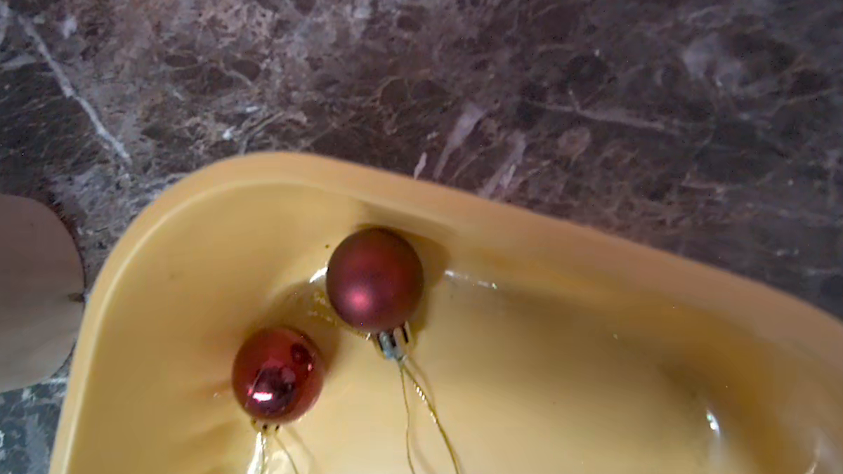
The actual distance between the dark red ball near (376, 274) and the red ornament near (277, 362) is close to 4 cm.
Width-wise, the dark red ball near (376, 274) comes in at 3 cm.
